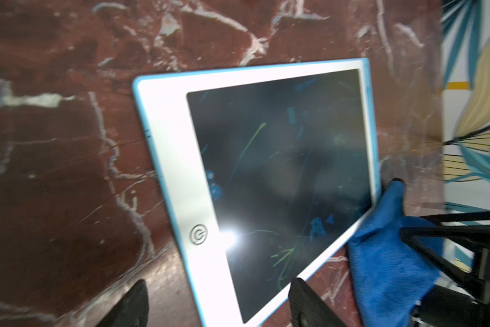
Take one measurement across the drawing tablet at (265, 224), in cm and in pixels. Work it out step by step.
Real size ≈ 19.7 cm
Opposite edges: (250, 67), (274, 310)
Size in the image = √((274 - 250)² + (310 - 67)²) = 244 px
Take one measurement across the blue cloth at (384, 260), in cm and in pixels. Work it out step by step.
Real size ≈ 10.4 cm
Opposite edges: (350, 240), (430, 288)
Size in the image = √((430 - 350)² + (288 - 240)²) = 93 px
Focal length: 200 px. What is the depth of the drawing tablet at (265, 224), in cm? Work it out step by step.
Depth = focal length · real size / size in the image = 200 · 19.7 / 244 = 16.1 cm
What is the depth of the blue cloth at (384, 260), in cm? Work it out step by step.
Depth = focal length · real size / size in the image = 200 · 10.4 / 93 = 22.4 cm
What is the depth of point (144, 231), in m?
0.120
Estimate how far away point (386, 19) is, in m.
0.282
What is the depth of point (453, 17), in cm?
44.6
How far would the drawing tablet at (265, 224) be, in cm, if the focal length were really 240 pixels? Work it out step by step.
Depth = focal length · real size / size in the image = 240 · 19.7 / 244 = 19.4 cm
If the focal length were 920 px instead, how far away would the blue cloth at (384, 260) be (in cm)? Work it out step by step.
Depth = focal length · real size / size in the image = 920 · 10.4 / 93 = 102.9 cm
